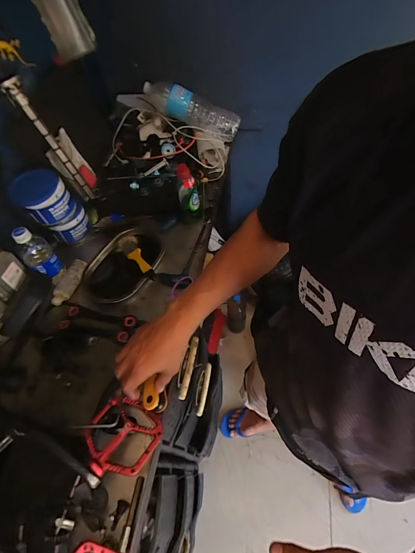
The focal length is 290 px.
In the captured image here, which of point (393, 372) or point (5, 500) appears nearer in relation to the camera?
point (393, 372)

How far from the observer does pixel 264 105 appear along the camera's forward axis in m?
0.915

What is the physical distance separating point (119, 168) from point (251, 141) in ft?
1.494

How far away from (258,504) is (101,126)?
1.499m

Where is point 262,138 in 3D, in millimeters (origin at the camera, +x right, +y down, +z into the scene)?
(197, -492, 1003)

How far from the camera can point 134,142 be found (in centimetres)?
92.0

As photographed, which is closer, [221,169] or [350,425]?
[350,425]

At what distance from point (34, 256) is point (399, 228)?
27.30 inches

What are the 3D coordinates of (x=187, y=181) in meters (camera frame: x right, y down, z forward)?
(-0.046, -0.229, 0.689)

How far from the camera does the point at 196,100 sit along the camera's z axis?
852 millimetres

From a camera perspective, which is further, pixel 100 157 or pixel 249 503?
pixel 249 503

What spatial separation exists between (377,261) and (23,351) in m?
0.663

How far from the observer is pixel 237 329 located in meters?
1.428

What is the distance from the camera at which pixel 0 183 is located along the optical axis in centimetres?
59.8

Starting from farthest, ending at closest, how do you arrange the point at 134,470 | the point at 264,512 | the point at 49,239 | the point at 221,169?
the point at 264,512 > the point at 221,169 > the point at 49,239 > the point at 134,470

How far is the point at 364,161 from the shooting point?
0.580ft

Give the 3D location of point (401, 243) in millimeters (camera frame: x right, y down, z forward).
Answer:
(120, -21, 176)

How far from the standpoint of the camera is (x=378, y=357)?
0.727 feet

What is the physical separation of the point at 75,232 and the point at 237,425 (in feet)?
3.248

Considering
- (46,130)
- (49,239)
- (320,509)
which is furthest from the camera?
(320,509)

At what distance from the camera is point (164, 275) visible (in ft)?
2.233

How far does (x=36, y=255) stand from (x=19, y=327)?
15.6cm

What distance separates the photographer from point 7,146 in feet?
1.948
